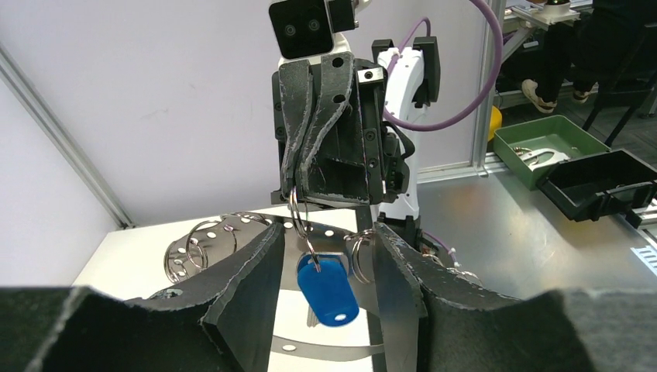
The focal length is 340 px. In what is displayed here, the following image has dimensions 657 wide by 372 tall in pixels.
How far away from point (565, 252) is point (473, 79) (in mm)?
399

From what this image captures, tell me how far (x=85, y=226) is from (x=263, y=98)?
566 mm

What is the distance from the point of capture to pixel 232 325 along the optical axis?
7.3 centimetres

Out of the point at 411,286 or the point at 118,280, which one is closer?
the point at 411,286

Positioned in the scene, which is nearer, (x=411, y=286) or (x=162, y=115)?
(x=411, y=286)

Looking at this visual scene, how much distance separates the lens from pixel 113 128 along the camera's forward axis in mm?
776

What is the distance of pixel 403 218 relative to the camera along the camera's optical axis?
1.896 ft

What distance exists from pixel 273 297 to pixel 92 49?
2.579 ft

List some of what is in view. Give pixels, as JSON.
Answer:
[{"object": "blue-headed key", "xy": [327, 291]}]

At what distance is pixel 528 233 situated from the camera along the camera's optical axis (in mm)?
684

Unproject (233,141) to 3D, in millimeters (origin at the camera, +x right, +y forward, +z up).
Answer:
(-240, 810, 115)

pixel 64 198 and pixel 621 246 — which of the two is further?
pixel 64 198

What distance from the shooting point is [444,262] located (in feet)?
2.129

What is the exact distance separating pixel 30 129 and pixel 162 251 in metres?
0.387

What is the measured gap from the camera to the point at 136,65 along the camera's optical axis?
2.270 ft

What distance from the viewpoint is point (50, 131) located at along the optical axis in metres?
0.758

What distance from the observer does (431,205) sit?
31.25 inches

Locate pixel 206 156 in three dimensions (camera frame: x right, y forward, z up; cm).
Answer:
(-31.4, 83.2, 8.2)
